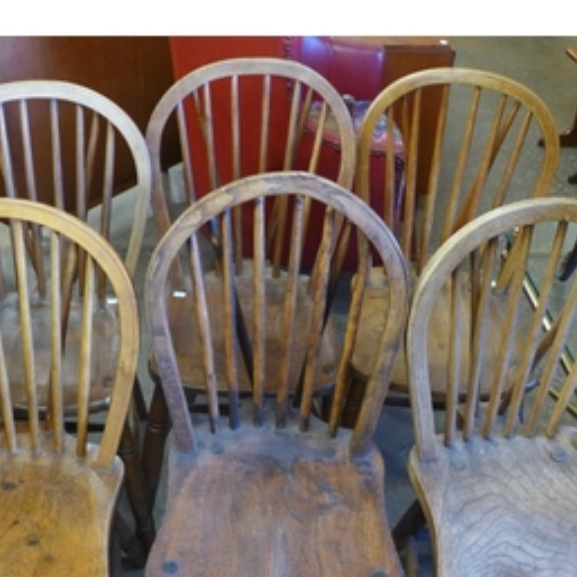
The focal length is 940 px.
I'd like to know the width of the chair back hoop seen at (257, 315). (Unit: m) Just about 0.421 m.
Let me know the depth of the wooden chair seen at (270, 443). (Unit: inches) Estimated at 62.7 in.
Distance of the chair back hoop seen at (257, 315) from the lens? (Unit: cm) 147.1 cm or so.
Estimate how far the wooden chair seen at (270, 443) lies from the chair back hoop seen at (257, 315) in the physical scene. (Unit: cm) Just about 23.9 cm.
